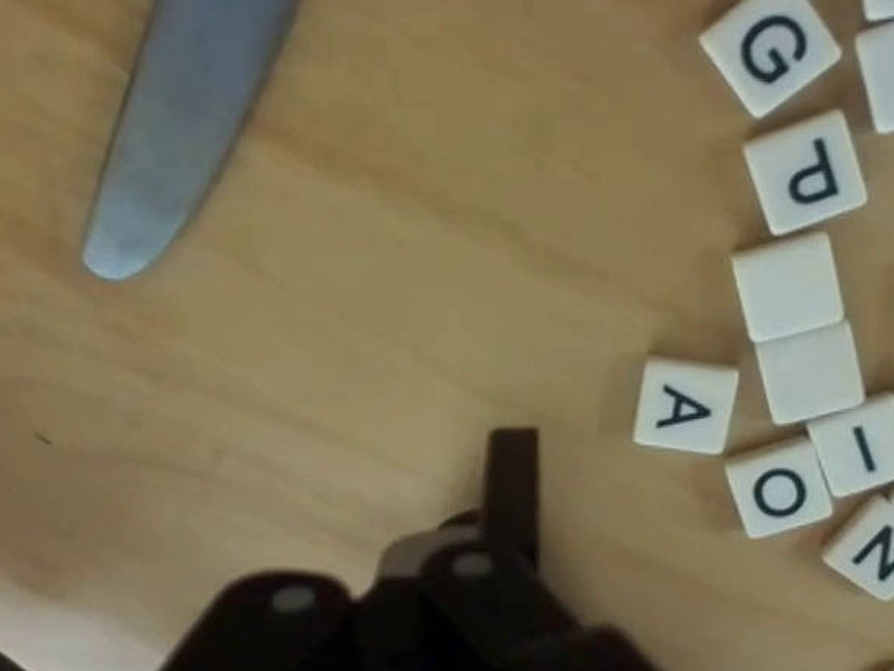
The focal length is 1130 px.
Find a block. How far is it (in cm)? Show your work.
Position in the image: (687, 407)
Edges: (637, 399), (732, 413)
Apparent size = √((732 - 637)² + (413 - 399)²) = 96 px
True size ≈ 1.9 cm
Depth = focal length · true size / apparent size = 1130 · 1.9 / 96 = 22.4 cm
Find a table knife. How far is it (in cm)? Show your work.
Position in the image: (219, 22)
Edges: (152, 7), (279, 51)
Apparent size = √((279 - 152)² + (51 - 7)²) = 134 px
True size ≈ 2.3 cm
Depth = focal length · true size / apparent size = 1130 · 2.3 / 134 = 19.4 cm
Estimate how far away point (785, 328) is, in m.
0.218
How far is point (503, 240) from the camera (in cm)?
21.7
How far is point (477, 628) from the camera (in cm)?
11.0
